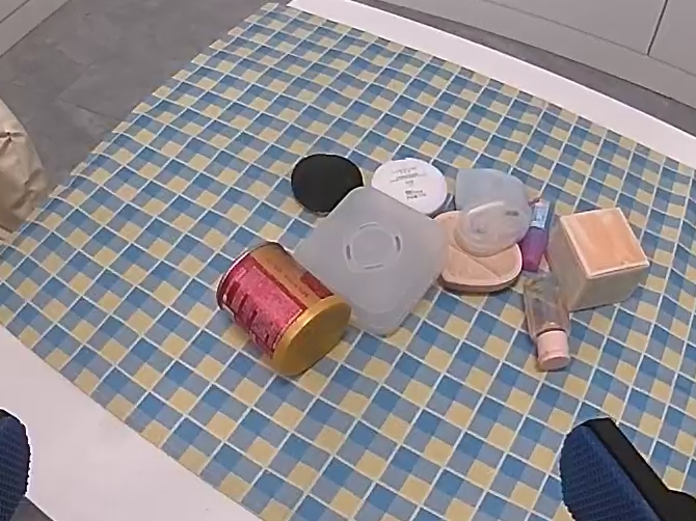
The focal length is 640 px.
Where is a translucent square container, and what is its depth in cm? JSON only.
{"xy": [371, 256], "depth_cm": 40.2}
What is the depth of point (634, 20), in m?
1.135
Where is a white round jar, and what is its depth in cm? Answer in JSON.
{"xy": [409, 184], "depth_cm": 46.0}
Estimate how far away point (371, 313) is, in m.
0.379
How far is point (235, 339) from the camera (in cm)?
40.6
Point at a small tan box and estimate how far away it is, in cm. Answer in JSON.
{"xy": [599, 256], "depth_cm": 37.8}
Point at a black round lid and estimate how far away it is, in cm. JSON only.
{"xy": [326, 181], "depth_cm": 47.1}
